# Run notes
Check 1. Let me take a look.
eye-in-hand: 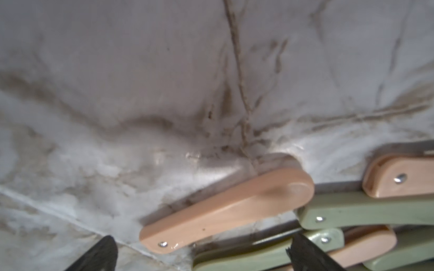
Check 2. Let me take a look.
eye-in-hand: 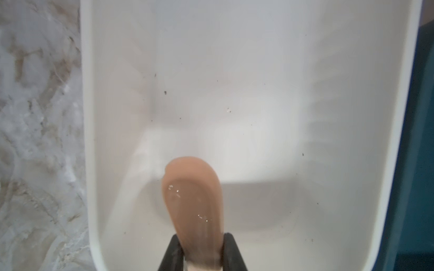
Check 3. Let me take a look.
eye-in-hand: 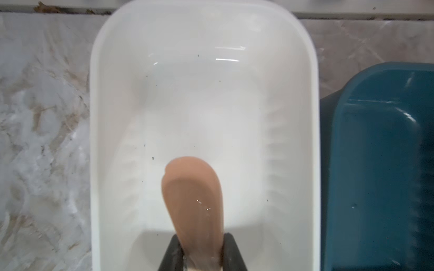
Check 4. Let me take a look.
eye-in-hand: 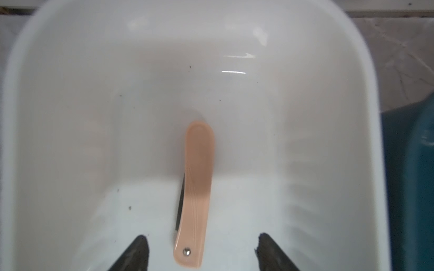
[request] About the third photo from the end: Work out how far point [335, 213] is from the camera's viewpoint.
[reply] 12.1cm
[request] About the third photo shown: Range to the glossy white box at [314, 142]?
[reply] 13.1cm
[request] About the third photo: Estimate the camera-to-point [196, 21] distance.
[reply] 14.5cm
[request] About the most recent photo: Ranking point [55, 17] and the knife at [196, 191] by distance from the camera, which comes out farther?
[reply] The knife at [196, 191]
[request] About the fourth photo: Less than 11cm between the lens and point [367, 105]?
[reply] Yes
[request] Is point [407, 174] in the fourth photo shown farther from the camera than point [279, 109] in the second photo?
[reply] No
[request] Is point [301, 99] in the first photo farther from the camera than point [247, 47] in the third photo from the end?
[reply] No
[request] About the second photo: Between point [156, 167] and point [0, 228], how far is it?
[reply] 15.6cm
